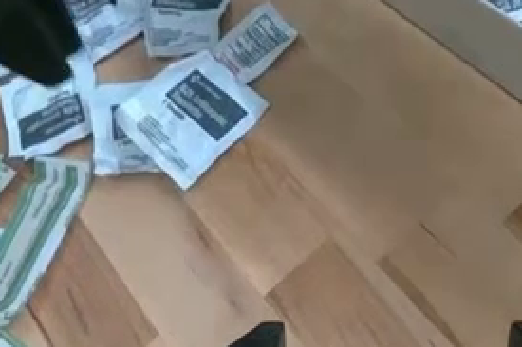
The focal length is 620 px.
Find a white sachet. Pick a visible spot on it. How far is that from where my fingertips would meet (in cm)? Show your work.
Where the fingertips would meet: pixel (405, 344), depth: about 10.9 cm
White sachet: pixel (194, 109), depth: about 28.8 cm
Forward = object depth - fingertip depth = 28.8 - 10.9 = 17.9 cm
Right of the fingertips: about -8.1 cm
Down from the fingertips: about -8.0 cm
Distance = sqrt(forward^2 + right^2 + down^2) = sqrt(17.9^2 + (-8.1)^2 + (-8.0)^2) = 21.2 cm
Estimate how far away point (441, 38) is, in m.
0.27
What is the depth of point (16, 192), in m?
0.30
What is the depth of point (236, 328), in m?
0.25
